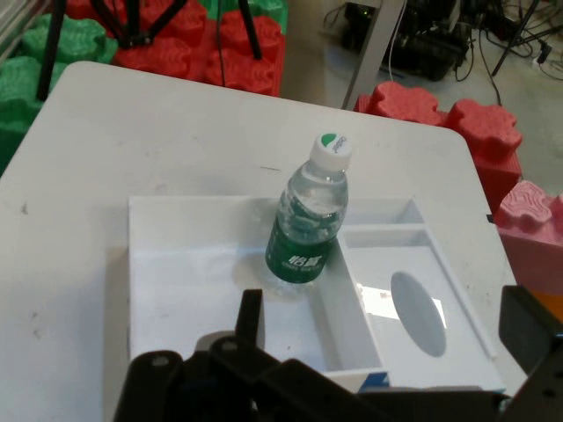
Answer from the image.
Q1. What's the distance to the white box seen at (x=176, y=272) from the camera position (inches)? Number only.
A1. 21.3

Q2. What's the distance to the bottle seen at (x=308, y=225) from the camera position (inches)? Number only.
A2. 18.0

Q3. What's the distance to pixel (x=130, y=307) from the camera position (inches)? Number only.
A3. 16.4

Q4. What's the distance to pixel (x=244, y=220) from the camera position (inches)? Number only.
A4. 21.4

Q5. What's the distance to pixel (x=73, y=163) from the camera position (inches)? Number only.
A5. 24.6

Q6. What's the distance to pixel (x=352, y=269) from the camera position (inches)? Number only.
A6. 19.1

